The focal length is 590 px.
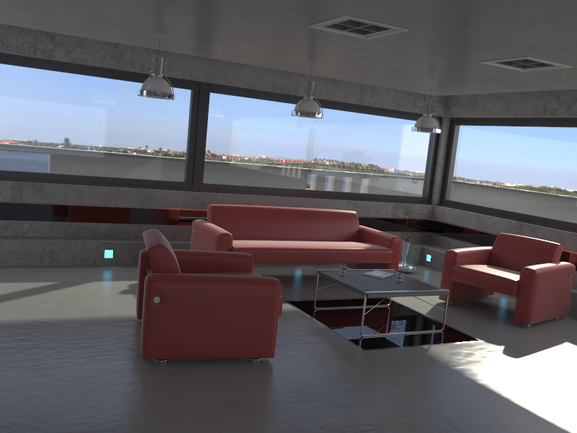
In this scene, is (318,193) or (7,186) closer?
(7,186)

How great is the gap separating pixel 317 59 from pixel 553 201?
162 inches

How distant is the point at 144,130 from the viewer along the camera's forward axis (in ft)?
26.1

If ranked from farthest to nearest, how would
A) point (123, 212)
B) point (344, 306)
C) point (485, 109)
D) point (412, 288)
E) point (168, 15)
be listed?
point (485, 109) → point (123, 212) → point (344, 306) → point (412, 288) → point (168, 15)

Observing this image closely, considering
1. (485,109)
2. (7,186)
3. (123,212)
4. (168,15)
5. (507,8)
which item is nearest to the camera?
(507,8)

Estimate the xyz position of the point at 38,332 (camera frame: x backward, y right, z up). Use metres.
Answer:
(-4.88, -2.06, -0.95)

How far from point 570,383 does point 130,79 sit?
6.10 m

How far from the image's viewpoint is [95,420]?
349cm

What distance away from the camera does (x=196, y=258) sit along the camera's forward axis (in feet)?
17.7

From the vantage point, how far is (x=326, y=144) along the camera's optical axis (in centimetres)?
920

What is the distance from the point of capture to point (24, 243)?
705 cm

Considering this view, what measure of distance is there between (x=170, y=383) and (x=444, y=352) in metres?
2.58

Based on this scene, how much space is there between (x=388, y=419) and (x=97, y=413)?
1842mm

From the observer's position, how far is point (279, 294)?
4631 mm

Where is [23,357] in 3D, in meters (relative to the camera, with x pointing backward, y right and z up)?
(-4.32, -1.93, -1.03)

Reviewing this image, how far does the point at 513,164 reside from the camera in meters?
8.84

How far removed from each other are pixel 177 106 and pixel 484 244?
4.99 metres

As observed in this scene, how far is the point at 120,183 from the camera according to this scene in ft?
25.7

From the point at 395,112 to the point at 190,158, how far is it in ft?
11.4

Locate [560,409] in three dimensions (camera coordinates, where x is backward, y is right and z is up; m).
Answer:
(-4.32, 2.00, -1.42)

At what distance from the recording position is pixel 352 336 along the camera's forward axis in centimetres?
559

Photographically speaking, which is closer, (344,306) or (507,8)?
(507,8)

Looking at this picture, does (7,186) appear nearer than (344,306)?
No
